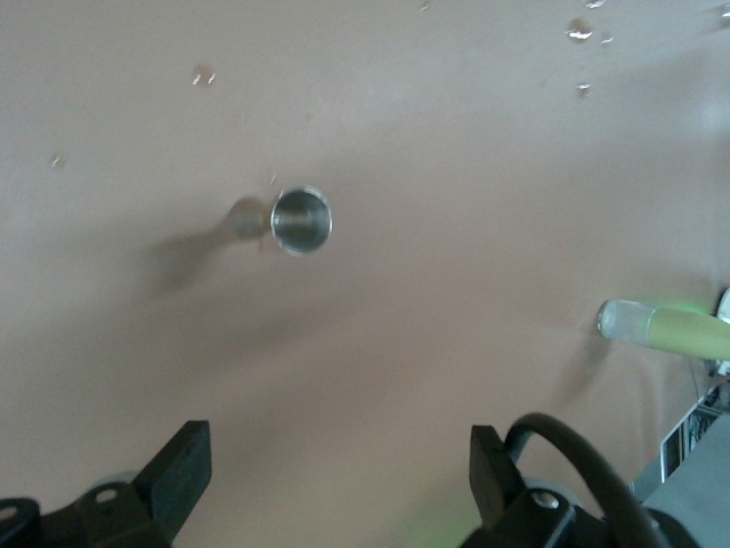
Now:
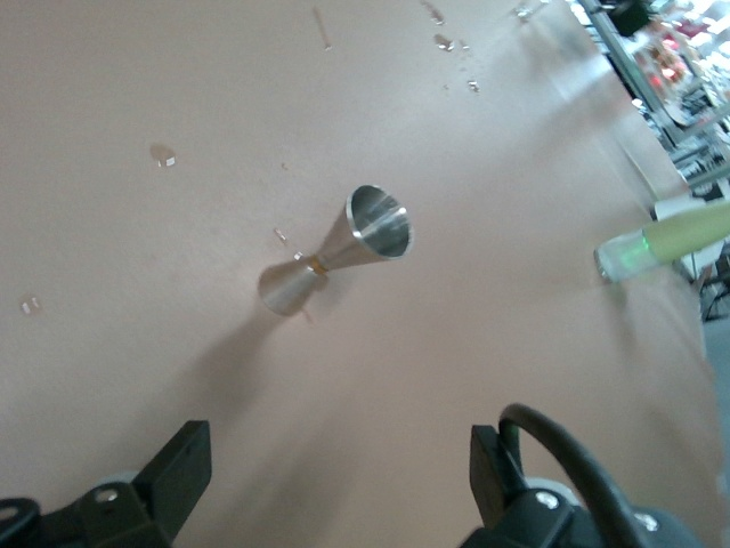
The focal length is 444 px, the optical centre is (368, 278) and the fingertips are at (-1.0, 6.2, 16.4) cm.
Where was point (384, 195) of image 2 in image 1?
[316, 200]
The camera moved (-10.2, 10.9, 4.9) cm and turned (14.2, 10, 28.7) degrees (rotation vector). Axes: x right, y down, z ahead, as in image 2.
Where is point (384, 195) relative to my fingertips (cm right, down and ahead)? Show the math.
Match in image 1: (316, 200)
Lens distortion: small
Corrected for the turn = (316, 200) rotated by (-14.2, -10, -28.7) degrees = (233, 361)
Shift in y = 361 - 195 = 166 px
Pixels from centre = 361 - 278 = 83 px
Depth = (focal length * move down - pixels from centre * move ahead) / shift = (444 * 10.9 - 83 * 4.9) / 166 = (4839.6 - 406.7) / 166 = 4432.9 / 166 = 26.7 cm
Right of the camera = (x - centre x) * depth / focal length = (384 - 368) * 26.7 / 444 = 1.0 cm
Down from the camera = (y - centre y) * depth / focal length = (195 - 278) * 26.7 / 444 = -5.0 cm
From the fingertips = (right, down, depth) - fingertips = (1.0, -5.0, 26.7) - (-1.0, 6.2, 16.4) = (2.0, -11.2, 10.3) cm
If I closed now, would that point be between the fingertips? no
